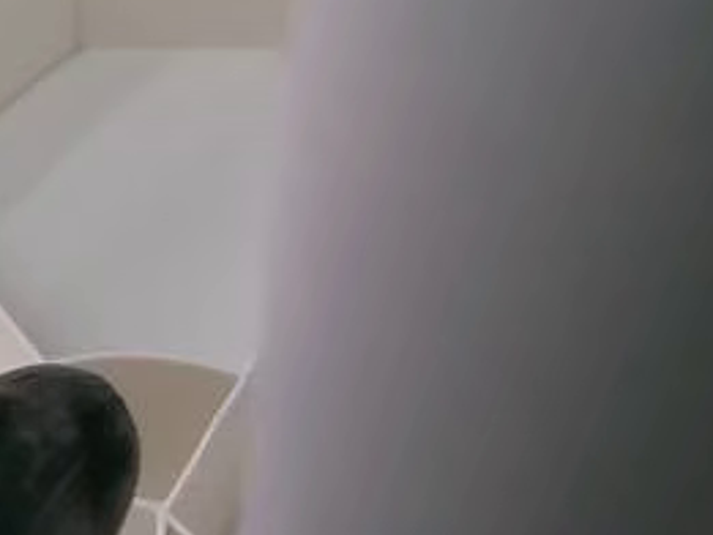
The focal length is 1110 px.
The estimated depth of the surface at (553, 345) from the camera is 5.2 centimetres.
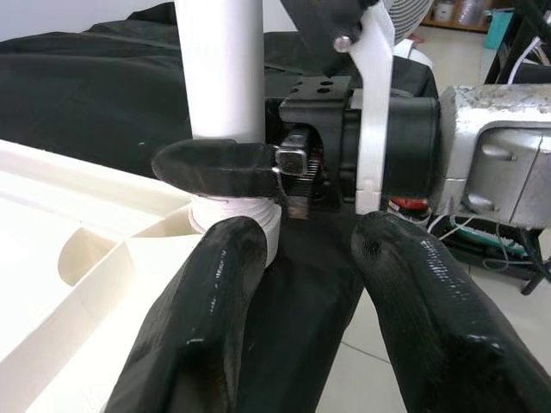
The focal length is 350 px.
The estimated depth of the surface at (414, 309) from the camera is 6.4 centimetres.
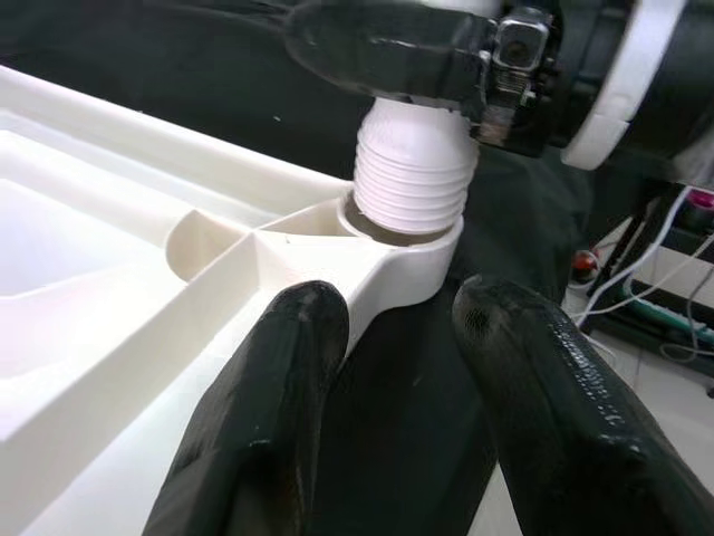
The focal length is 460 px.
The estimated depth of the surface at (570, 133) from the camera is 12.6 centimetres.
